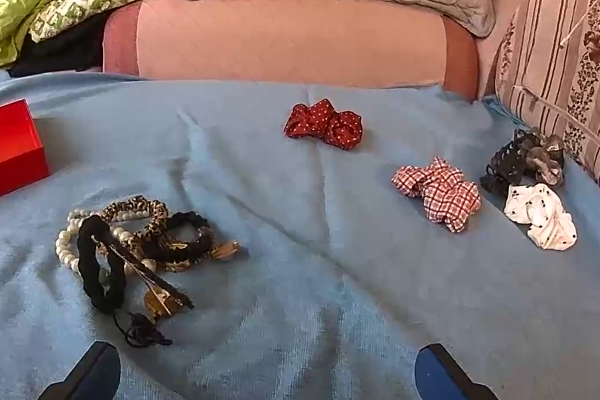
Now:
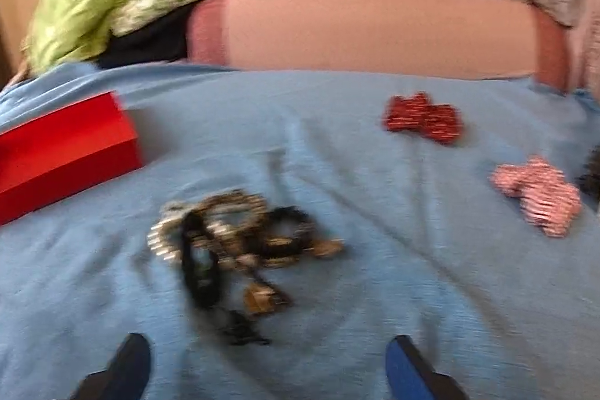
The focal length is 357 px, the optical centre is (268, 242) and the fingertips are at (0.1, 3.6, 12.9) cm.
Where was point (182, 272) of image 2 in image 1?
[85, 278]
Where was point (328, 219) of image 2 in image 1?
[228, 223]
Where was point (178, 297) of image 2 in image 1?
[82, 303]
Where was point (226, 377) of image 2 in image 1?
[132, 378]
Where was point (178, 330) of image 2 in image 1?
[84, 335]
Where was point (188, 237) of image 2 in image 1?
[93, 244]
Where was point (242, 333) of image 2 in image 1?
[144, 335]
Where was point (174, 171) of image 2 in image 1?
[79, 180]
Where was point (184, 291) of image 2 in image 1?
[87, 297]
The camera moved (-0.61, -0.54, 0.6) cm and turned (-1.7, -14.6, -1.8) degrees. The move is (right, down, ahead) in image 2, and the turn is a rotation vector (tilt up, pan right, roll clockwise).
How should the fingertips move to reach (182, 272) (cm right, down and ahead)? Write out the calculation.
In image 1: (85, 278)
Lens distortion: too large to triangulate
Depth ≈ 21.4 cm
Right of the camera ≈ -5.3 cm
Down from the camera ≈ 1.9 cm
From the fingertips = (right, down, depth) - fingertips = (-5.3, 1.9, 21.4) - (0.1, 3.6, 12.9) = (-5.4, -1.7, 8.5) cm
Between the fingers? no
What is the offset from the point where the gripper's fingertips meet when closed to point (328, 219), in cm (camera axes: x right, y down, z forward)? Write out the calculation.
In image 1: (228, 223)
Lens distortion: small
Corrected for the turn = (228, 223) rotated by (1.7, 14.6, 1.8) degrees = (320, 212)
Shift in x = 320 - 328 = -8 px, too small to triangulate
Depth ≈ 26.9 cm
Right of the camera = (x - centre x) · depth / focal length = (328 - 268) · 26.9 / 357 = 4.5 cm
Down from the camera = (y - centre y) · depth / focal length = (219 - 242) · 26.9 / 357 = -1.7 cm
From the fingertips = (right, down, depth) - fingertips = (4.5, -1.7, 26.9) - (0.1, 3.6, 12.9) = (4.4, -5.3, 14.0) cm
Between the fingers? no
